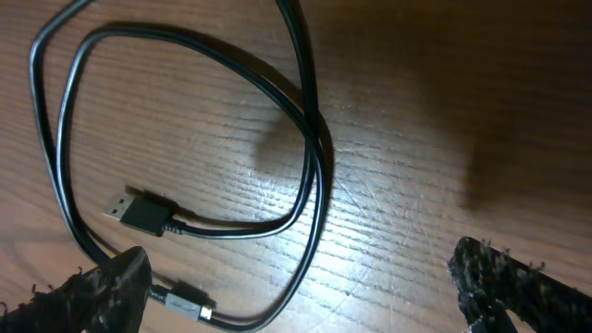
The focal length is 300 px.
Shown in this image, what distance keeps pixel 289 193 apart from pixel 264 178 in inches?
0.51

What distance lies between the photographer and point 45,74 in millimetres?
150

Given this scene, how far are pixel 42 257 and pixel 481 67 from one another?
0.27m

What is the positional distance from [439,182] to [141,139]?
0.13 metres

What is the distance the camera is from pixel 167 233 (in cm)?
15.9

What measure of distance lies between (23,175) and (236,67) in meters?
0.16

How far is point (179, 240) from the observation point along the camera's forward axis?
158mm

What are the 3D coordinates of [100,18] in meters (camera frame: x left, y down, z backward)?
(0.085, -0.064, -0.131)

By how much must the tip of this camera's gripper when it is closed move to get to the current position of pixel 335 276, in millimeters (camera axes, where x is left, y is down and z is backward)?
(-19, 15, -41)

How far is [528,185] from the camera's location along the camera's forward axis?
0.329 ft

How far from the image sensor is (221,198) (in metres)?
0.14

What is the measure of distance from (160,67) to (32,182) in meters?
0.12

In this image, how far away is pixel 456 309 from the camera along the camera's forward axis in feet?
0.40

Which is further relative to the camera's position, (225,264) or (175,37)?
(225,264)

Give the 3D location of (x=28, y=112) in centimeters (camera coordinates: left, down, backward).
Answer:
(14.5, -2.9, -16.3)

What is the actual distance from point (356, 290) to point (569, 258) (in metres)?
0.08

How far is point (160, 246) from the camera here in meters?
0.16

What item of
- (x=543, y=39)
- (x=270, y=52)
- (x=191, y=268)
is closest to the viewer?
(x=543, y=39)

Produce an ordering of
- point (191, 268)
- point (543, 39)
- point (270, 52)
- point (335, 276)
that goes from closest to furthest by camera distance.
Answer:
point (543, 39) < point (270, 52) < point (335, 276) < point (191, 268)

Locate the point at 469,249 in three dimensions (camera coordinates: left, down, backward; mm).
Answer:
(-50, 24, -85)

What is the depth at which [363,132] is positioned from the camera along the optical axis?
0.366 ft

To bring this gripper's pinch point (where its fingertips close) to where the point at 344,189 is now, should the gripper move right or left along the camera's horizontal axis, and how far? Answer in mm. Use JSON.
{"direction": "right", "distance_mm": 21}

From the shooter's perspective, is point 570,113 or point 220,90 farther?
point 220,90

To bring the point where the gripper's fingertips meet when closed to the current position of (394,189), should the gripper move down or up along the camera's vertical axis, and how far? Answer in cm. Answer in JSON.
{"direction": "up", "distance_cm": 2.6}

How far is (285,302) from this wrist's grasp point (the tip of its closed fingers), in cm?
6.2

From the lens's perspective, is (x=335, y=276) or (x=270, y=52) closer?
(x=270, y=52)

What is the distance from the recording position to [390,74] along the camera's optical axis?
0.10 metres
